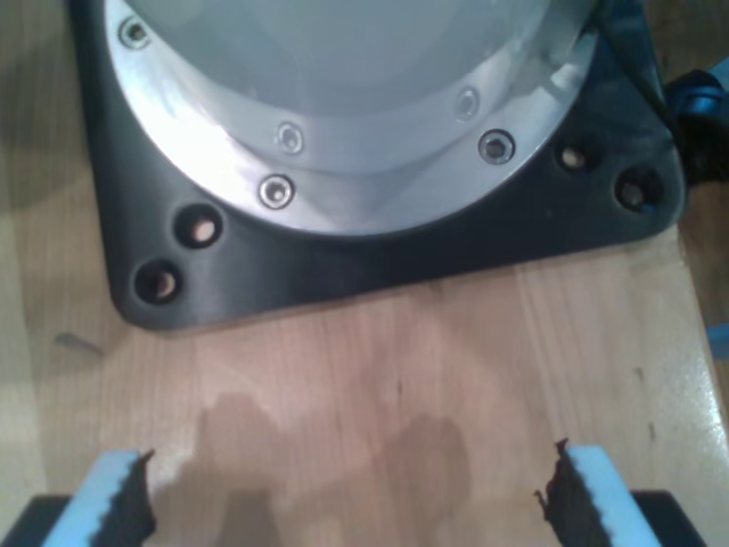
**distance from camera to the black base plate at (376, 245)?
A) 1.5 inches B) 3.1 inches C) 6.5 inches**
C)

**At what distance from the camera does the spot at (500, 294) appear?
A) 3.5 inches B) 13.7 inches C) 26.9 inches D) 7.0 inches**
D)

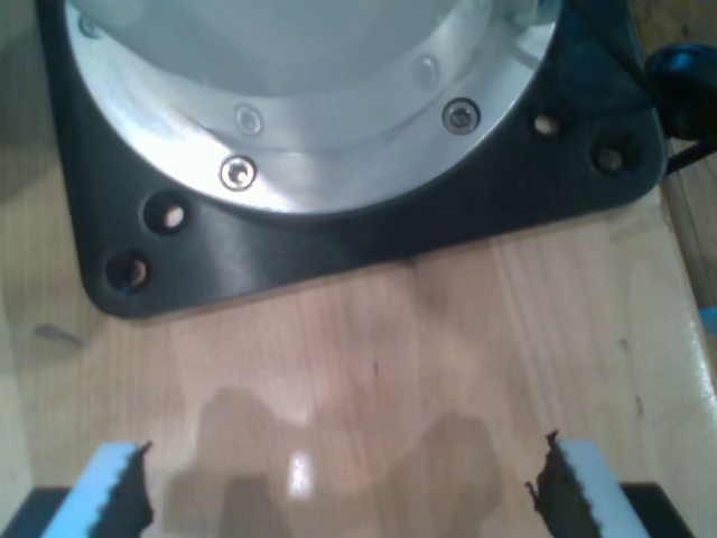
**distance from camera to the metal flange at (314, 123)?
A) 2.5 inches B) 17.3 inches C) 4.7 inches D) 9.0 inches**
C)

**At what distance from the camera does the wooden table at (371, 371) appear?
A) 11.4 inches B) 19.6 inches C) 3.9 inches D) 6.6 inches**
D)

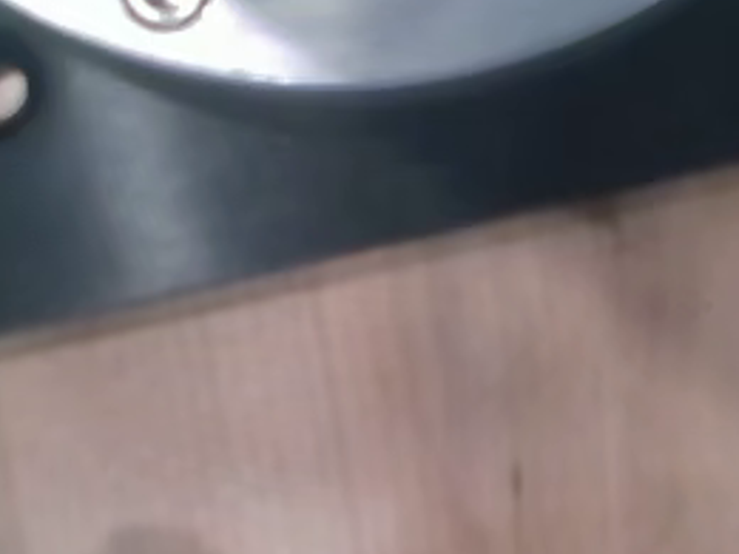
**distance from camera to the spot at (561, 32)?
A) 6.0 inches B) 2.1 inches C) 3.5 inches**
A)

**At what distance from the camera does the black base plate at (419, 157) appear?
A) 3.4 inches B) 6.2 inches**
B)

